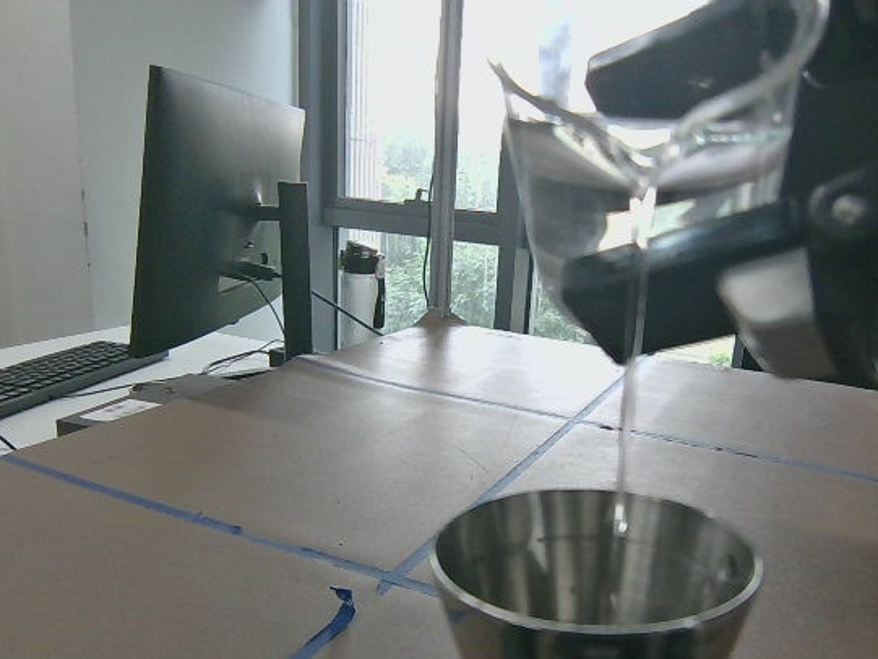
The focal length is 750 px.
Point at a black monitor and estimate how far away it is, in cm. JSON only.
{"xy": [221, 231], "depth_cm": 98.9}
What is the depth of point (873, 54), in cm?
13.5
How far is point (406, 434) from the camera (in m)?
0.794
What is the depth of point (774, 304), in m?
0.138
